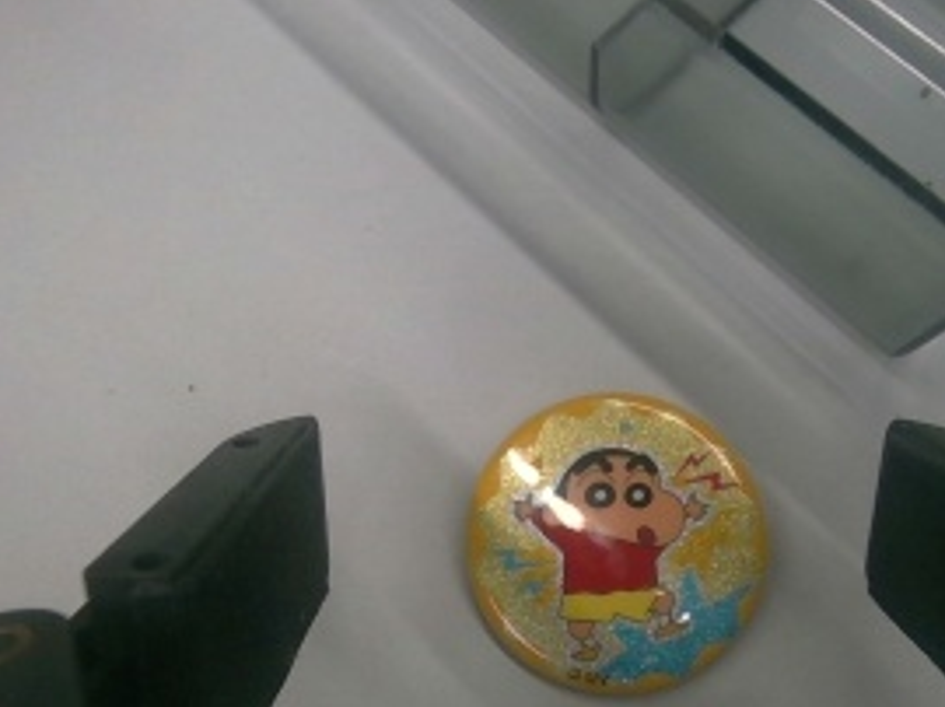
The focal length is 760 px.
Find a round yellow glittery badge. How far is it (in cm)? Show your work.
Pixel: (621, 526)
Edges: (470, 544), (764, 544)
Apparent size = 764 − 470 = 294 px
Actual size ≈ 4.2 cm
Distance = focal length × actual size ÷ apparent size = 760 × 4.2 ÷ 294 = 10.9 cm
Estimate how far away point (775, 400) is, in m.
0.122
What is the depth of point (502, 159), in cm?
13.4
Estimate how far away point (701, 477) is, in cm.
10.9
